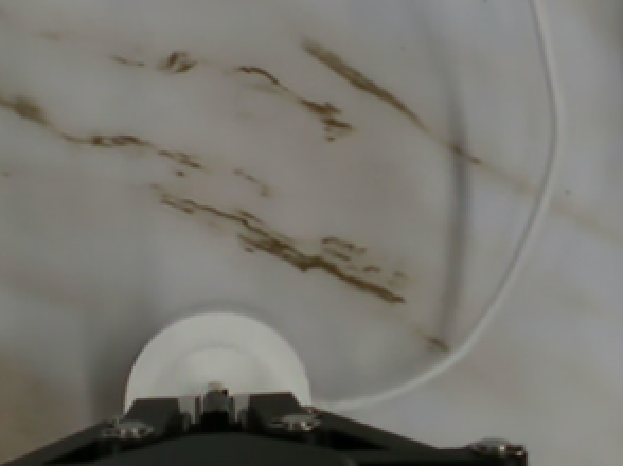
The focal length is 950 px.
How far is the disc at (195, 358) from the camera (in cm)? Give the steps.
Physical size ≈ 5.1 cm
Edge pixels: (138, 359), (297, 357)
Size in the image = √((297 - 138)² + (359 - 357)²) = 159 px
Depth = focal length × physical size / size in the image = 950 × 5.1 / 159 = 30.5 cm
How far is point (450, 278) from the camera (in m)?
0.321
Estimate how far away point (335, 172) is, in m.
0.322
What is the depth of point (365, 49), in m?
0.323
